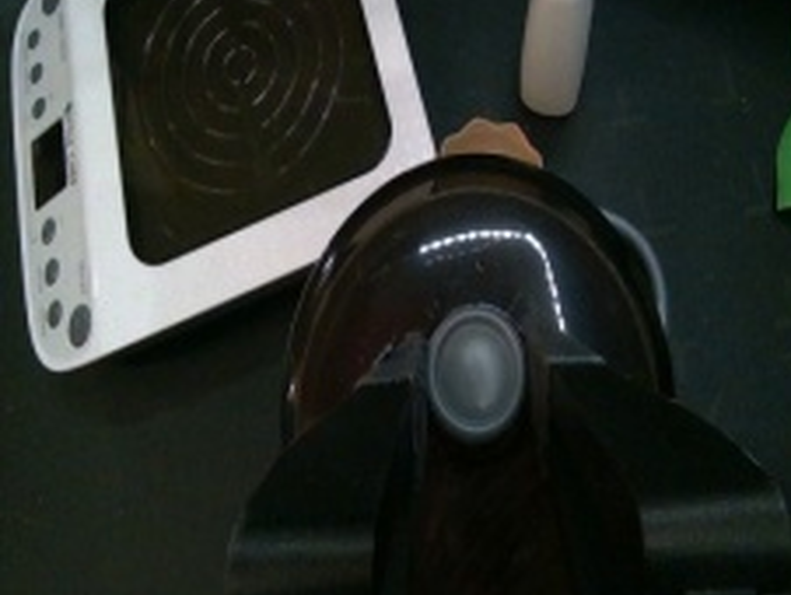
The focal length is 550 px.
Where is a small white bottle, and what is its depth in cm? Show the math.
Location: (561, 12)
Endpoints: (531, 6), (590, 15)
Size in the image = √((590 − 531)² + (15 − 6)²) = 60 px
Real size ≈ 2.3 cm
Distance from the camera = focal length × real size / size in the image = 550 × 2.3 / 60 = 21.1 cm
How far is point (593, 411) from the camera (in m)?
0.096
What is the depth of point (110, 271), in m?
0.216
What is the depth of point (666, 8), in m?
0.262
